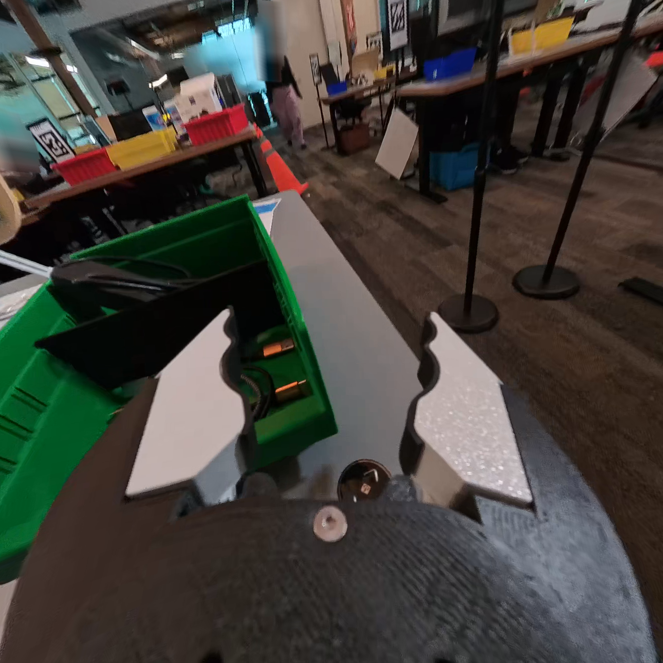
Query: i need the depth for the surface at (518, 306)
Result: 120.8 cm
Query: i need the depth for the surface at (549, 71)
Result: 166.9 cm
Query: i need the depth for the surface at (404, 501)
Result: 5.4 cm
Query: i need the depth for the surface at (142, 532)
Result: 5.2 cm
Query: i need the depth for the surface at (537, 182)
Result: 200.0 cm
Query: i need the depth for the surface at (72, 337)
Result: 23.1 cm
